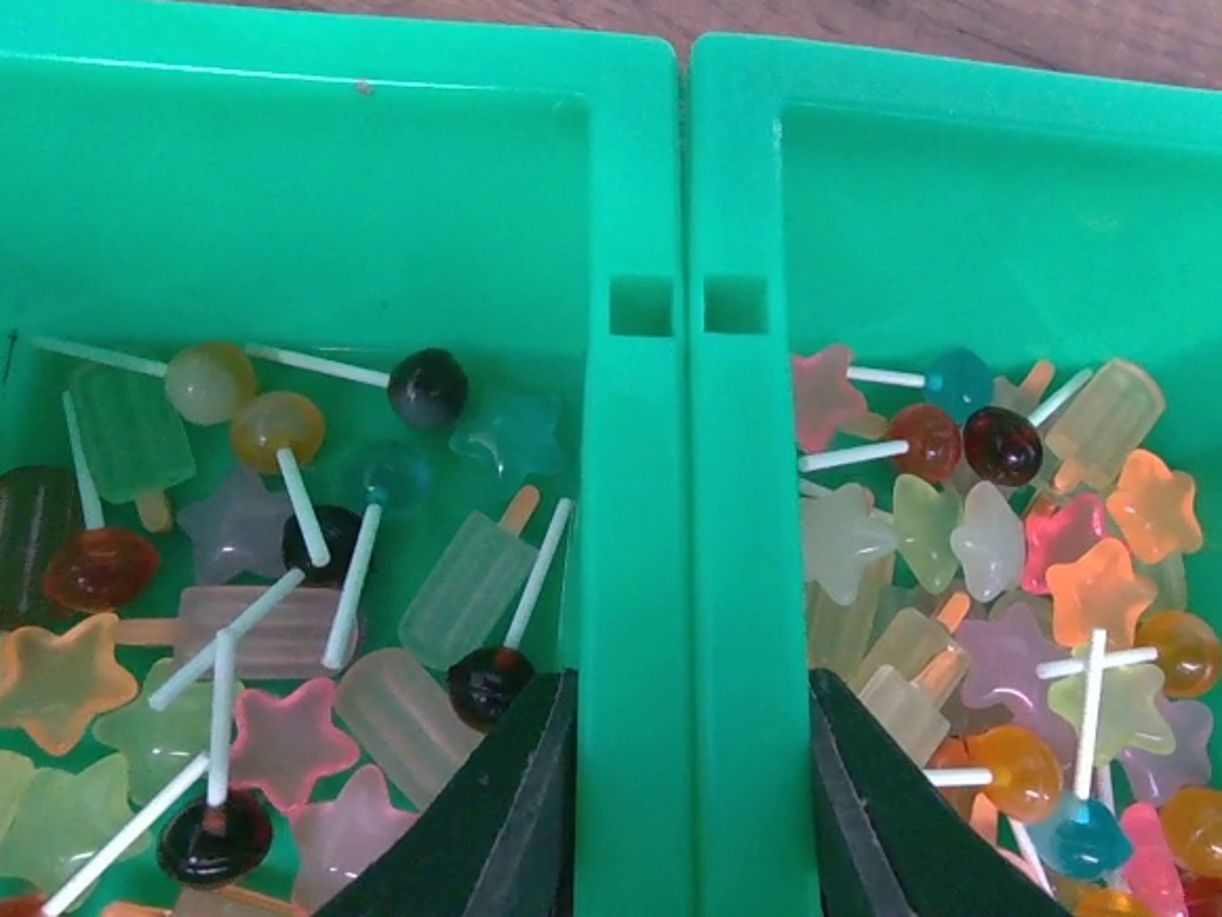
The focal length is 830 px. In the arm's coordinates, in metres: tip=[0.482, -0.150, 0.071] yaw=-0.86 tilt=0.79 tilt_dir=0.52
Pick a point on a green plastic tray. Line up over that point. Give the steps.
Green plastic tray: at (896, 205)
Where the gripper would land: (688, 719)
Gap right in the picture ~ 0.032 m
Gap up in the picture ~ 0.073 m
Picture right, in the arm's axes = (cos(yaw), sin(yaw)) = (cos(-0.86), sin(-0.86)) = (0.652, -0.758)
Picture up, in the arm's axes = (-sin(yaw), cos(yaw)) = (0.758, 0.652)
Move = gap right * picture right + gap up * picture up = 0.032 * (0.652, -0.758) + 0.073 * (0.758, 0.652) = (0.076, 0.023) m
Goal = tip + move = (0.482, -0.150) + (0.076, 0.023) = (0.558, -0.127) m
Length of the move = sqrt(0.076**2 + 0.023**2) = 0.079 m
Lined up before moving (within 0.02 m)? 0.079 >= 0.02, so no
